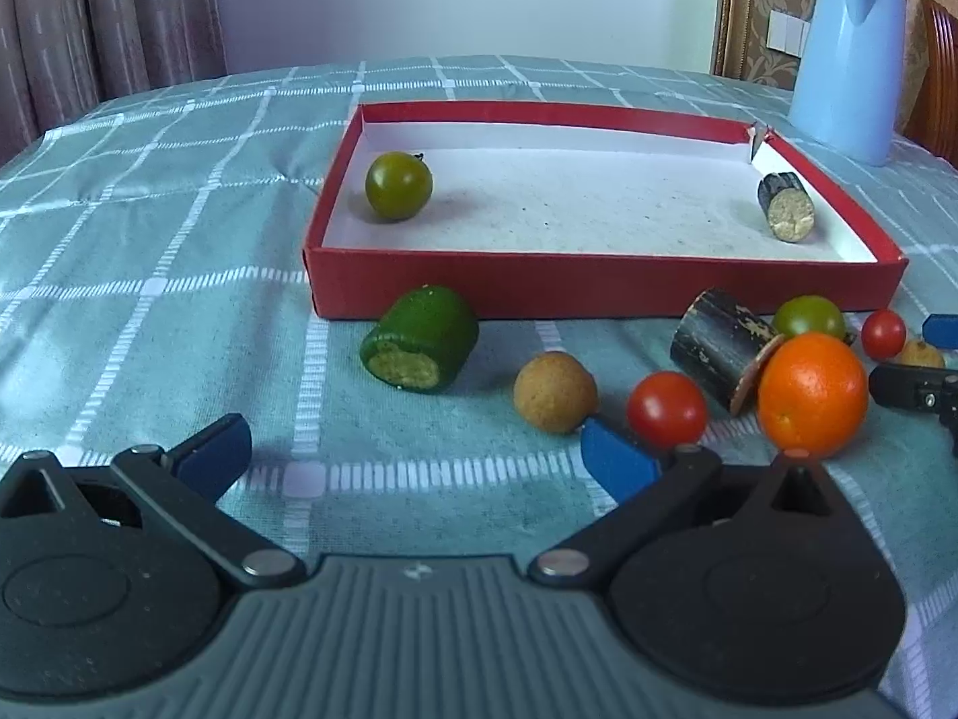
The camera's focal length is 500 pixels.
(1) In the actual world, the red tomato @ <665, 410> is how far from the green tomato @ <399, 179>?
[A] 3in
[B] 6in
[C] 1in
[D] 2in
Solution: [B]
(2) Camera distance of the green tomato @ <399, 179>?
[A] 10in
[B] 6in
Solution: [A]
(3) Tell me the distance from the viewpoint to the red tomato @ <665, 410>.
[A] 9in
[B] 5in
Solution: [B]
